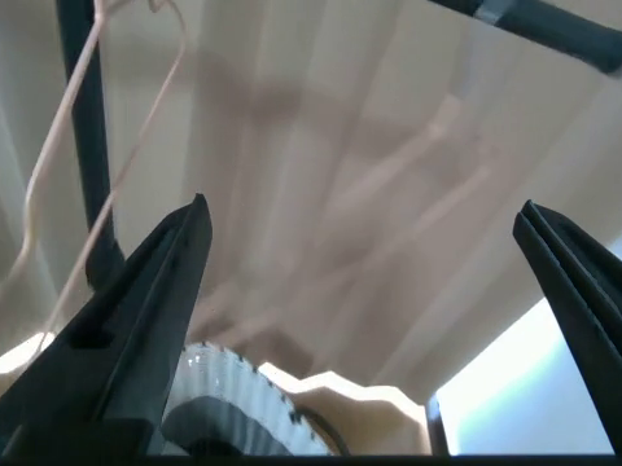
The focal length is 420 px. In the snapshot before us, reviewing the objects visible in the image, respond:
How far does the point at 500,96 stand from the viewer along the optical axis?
57.5 centimetres

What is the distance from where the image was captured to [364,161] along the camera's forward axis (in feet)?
2.16

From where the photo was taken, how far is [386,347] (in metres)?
1.06

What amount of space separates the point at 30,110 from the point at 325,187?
0.43 m

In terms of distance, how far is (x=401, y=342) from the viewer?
1041mm

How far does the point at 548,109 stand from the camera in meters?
0.59

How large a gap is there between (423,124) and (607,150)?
0.30 m

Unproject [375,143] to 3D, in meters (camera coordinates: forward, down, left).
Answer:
(0.635, -0.137, -0.099)

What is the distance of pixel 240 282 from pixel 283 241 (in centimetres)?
15.3

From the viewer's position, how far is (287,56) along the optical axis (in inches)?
21.18

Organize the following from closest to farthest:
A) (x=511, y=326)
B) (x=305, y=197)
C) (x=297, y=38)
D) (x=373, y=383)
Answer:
(x=297, y=38) → (x=305, y=197) → (x=511, y=326) → (x=373, y=383)

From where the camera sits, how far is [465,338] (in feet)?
3.39

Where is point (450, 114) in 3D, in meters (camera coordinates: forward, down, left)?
(0.599, -0.172, -0.204)

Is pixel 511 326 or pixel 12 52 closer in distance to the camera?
pixel 12 52

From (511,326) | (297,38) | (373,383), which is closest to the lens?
(297,38)

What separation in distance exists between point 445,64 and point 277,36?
22.2 centimetres

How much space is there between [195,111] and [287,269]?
0.36 metres

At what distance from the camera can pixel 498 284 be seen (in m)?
0.87

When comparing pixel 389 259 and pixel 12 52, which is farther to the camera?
pixel 389 259

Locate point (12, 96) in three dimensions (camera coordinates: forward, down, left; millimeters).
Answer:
(574, -181, 394)

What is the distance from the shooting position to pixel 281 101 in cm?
58.4

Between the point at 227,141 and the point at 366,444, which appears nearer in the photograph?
the point at 227,141

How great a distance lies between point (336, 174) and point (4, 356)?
91.1 centimetres
